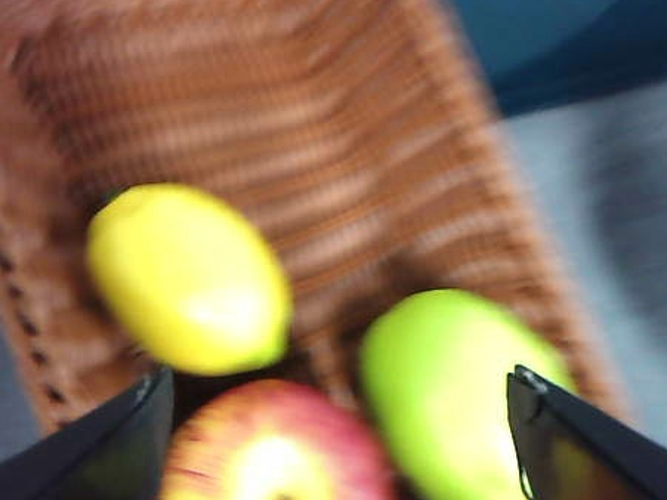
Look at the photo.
### Of the red apple at <277, 491> or the green apple at <448, 400>, which would a right-moving sweep hit last?
The green apple

### To drag a selection box from the center of the green apple at <448, 400> to the center of the red apple at <277, 491> in top-origin pixel coordinates, would the y displacement be positive or negative?
Positive

### If I want to set a napkin beside the green apple at <448, 400> on the side facing the lemon at <188, 278>, which side of the green apple at <448, 400> is that in the image, left or right?
Left

### Moving the lemon at <188, 278> away from the photo's centre by pulling: which side is the puller on, right or left?
Left

